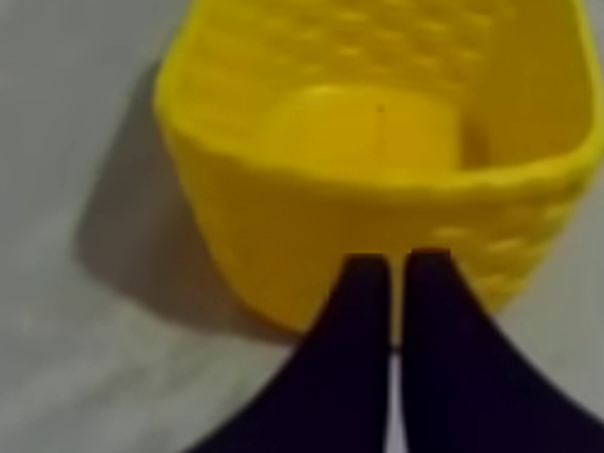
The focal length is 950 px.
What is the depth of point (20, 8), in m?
0.634
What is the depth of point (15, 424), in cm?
36.4
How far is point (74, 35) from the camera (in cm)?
61.4
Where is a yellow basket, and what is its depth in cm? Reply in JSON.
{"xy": [381, 96], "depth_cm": 57.8}
